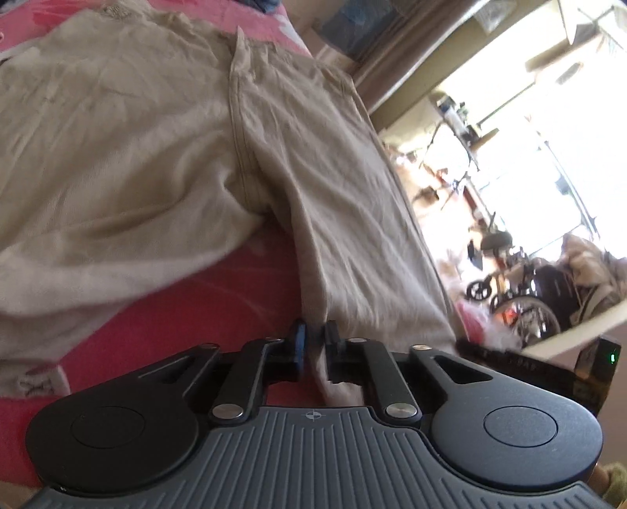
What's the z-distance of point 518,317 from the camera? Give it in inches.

I'd estimate 59.7 in.

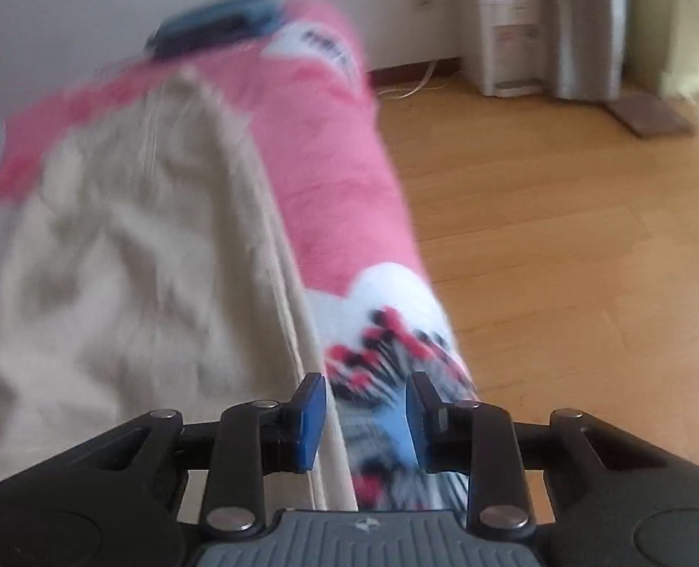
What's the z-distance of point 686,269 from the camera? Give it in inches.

I'd estimate 32.1 in.

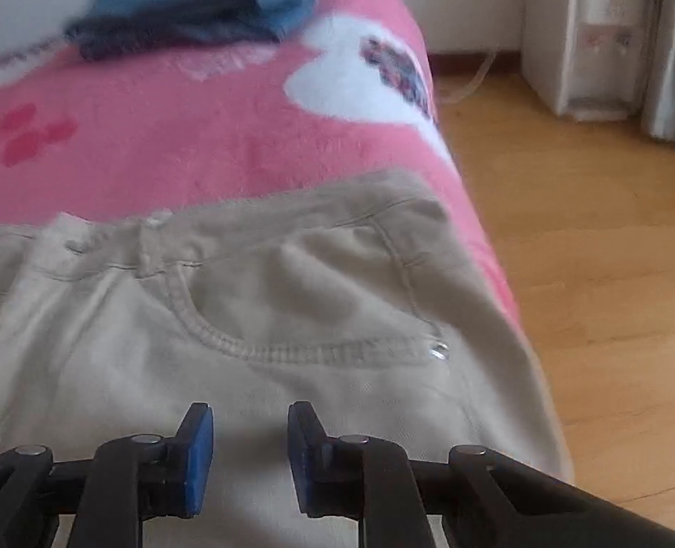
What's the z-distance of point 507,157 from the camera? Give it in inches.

I'd estimate 44.1 in.

